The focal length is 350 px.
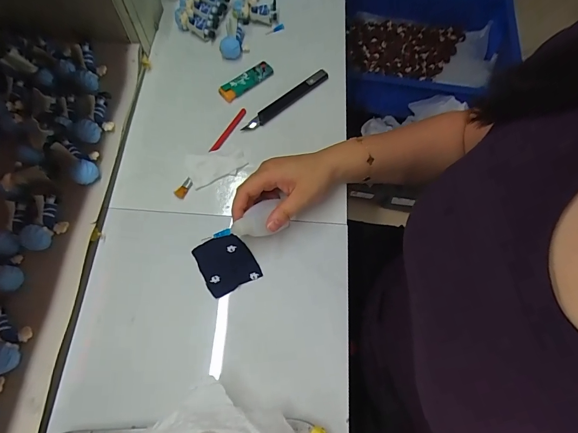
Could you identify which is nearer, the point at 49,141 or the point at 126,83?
the point at 49,141

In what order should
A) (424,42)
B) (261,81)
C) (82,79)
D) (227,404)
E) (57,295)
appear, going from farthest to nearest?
(424,42) → (261,81) → (82,79) → (57,295) → (227,404)

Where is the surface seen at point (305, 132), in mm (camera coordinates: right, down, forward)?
(24, -123, 516)

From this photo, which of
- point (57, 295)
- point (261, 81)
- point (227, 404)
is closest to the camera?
point (227, 404)

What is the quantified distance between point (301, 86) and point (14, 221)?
36.2 cm

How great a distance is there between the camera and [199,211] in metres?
0.406

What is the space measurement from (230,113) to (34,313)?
0.333 metres

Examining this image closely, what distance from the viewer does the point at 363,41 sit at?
3.494 feet

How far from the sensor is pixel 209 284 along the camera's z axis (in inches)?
14.61

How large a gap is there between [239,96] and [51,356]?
0.359 m

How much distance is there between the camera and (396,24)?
1076mm

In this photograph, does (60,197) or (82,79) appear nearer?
(60,197)

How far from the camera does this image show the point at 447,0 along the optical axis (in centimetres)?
106.1

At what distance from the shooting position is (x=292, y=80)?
2.125 ft

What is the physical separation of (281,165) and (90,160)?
0.215 m

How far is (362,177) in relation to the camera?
402 mm

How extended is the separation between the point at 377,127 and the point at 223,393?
0.822 metres

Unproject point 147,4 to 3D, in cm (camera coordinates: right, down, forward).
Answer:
(-18.9, -28.4, 47.2)

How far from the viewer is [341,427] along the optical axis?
324mm

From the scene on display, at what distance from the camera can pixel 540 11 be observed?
115.2 centimetres

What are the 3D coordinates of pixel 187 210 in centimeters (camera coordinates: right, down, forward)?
(-11.7, -0.7, 40.5)

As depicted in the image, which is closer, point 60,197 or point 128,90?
point 60,197

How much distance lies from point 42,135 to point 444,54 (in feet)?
3.405
